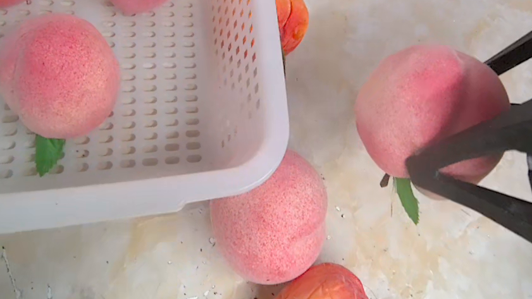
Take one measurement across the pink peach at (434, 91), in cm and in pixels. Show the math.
Actual size ~ 7.5 cm
Edges: (362, 140), (479, 61)
Apparent size = sqrt((479 - 362)**2 + (140 - 61)**2) = 141 px
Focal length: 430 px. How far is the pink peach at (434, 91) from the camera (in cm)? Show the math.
Depth = focal length * actual size / apparent size = 430 * 7.5 / 141 = 22.9 cm
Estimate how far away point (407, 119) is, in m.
0.219
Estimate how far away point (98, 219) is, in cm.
20.4
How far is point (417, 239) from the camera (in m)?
0.354
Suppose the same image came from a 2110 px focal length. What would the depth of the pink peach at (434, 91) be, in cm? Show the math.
Depth = focal length * actual size / apparent size = 2110 * 7.5 / 141 = 112.2 cm
